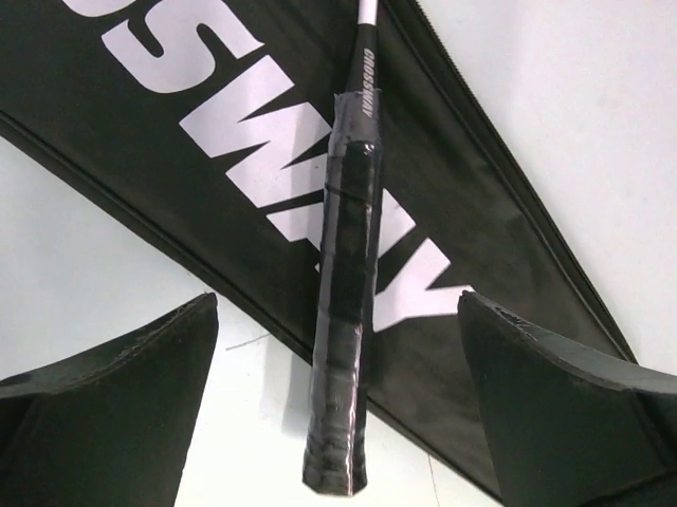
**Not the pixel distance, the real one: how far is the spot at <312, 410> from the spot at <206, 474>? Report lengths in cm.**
~8.2 cm

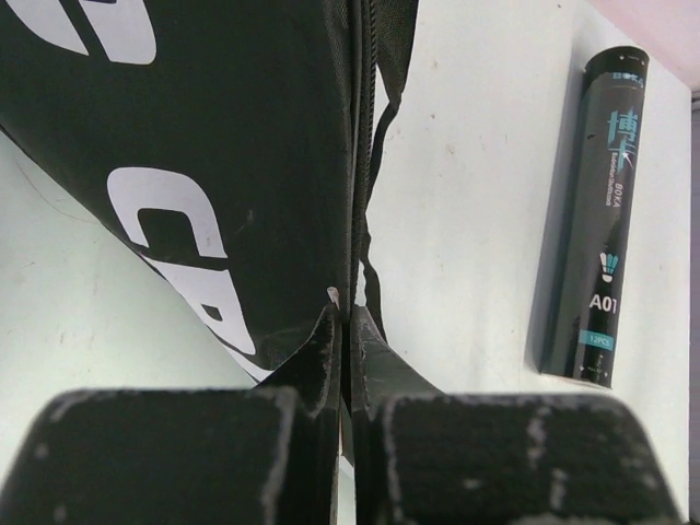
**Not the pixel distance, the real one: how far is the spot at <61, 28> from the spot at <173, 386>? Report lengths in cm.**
~19.5 cm

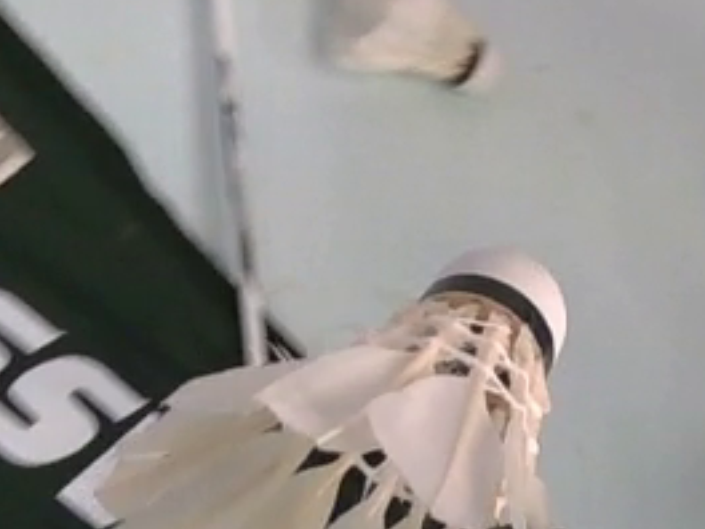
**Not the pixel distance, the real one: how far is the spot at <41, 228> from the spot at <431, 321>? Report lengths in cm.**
~31.8 cm

